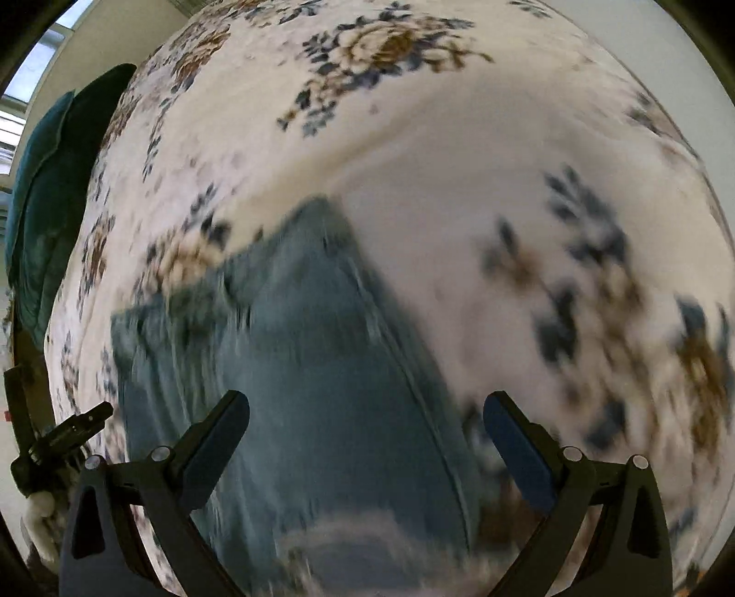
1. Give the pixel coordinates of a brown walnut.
not in this picture
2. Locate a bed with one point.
460,161
